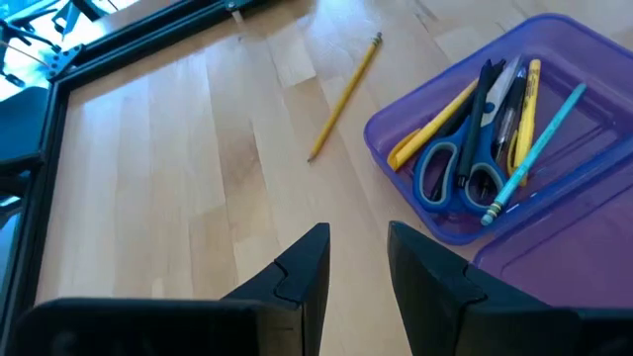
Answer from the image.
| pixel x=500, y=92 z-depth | 12 inches |
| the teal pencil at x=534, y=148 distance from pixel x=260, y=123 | 11 inches |
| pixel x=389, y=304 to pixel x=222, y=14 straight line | 19 inches |
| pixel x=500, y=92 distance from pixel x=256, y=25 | 14 inches |
